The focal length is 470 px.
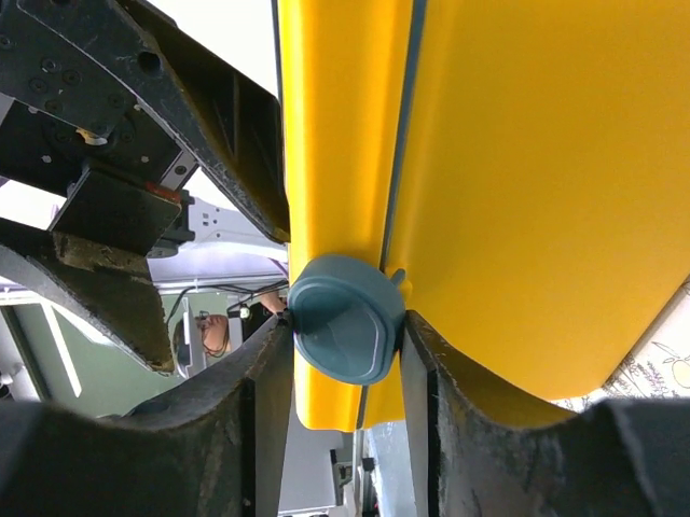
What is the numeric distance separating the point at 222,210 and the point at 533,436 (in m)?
0.601

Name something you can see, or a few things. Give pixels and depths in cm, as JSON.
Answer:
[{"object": "teal latch", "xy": [346, 310], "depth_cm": 13.6}]

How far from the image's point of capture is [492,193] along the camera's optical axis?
13.8 centimetres

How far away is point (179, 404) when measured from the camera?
7.7 cm

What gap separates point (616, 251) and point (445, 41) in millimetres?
99

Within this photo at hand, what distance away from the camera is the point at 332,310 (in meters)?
0.137

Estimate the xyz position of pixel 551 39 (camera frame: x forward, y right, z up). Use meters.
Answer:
(0.111, 0.050, 0.053)

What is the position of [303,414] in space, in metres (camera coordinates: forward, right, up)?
(0.201, -0.018, -0.067)

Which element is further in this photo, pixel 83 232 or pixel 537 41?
pixel 83 232

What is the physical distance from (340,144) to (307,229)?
2.9 cm

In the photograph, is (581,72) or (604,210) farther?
(604,210)

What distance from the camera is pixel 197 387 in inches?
3.40

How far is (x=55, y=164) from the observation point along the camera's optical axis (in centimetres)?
22.0

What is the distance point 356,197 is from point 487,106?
0.043 m

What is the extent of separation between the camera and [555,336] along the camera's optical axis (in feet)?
0.595

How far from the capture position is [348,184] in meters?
0.132

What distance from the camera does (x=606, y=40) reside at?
113 mm
